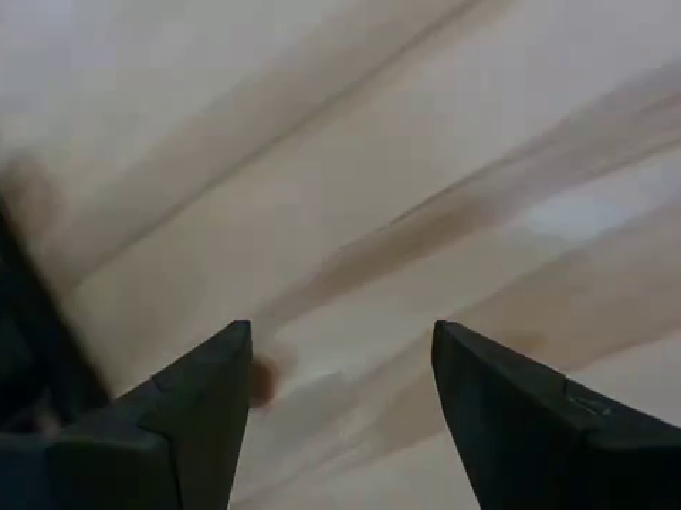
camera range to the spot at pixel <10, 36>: 21.1 centimeters
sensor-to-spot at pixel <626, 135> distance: 17.2 centimeters
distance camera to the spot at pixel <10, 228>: 22.1 centimeters
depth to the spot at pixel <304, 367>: 20.5 centimeters
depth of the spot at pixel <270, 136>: 19.5 centimeters
